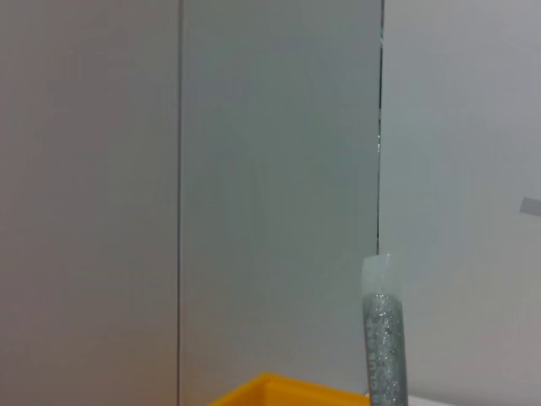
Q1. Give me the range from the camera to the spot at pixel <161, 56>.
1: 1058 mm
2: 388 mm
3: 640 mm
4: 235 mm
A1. 2

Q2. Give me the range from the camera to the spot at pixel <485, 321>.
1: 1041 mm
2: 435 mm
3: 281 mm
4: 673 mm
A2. 4

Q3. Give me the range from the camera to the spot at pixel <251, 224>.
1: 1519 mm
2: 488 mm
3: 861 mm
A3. 2

